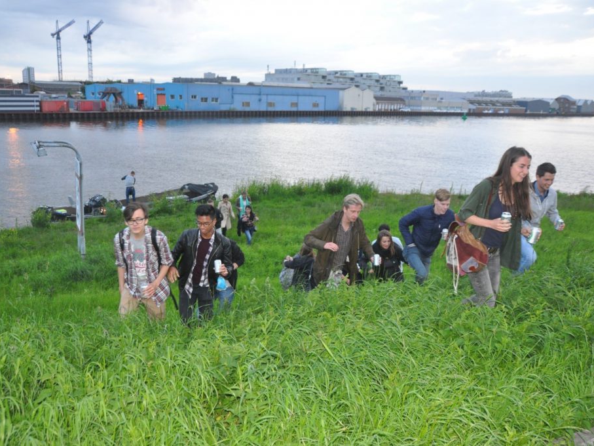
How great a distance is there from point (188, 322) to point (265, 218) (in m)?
12.1

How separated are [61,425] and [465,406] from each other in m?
2.68

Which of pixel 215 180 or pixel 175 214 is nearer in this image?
pixel 175 214

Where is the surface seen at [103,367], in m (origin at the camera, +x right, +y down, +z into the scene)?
(-1.50, 1.12, 3.70)

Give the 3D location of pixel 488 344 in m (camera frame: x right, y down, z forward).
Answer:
(1.65, 1.04, 4.14)

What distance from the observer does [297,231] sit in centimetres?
1413

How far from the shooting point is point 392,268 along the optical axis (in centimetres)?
718

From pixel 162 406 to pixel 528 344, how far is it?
10.5ft

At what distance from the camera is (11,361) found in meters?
3.55

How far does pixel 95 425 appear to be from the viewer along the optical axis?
3.01 metres

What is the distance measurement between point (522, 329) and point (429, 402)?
1535 millimetres

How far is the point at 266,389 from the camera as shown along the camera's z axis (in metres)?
3.38

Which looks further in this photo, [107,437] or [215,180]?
[215,180]

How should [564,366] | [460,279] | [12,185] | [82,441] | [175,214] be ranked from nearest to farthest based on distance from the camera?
[82,441]
[564,366]
[460,279]
[175,214]
[12,185]

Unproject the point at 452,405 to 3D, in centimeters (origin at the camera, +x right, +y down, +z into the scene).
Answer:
(108, 126, 334)

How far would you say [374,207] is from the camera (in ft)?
62.5

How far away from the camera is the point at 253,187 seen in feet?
72.6

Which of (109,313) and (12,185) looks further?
(12,185)

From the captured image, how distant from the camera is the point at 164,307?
564 centimetres

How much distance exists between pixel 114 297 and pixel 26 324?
388 cm

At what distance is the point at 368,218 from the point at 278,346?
12.0 metres

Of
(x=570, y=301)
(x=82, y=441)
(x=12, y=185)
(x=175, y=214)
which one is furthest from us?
(x=12, y=185)

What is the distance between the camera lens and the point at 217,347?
3826 mm
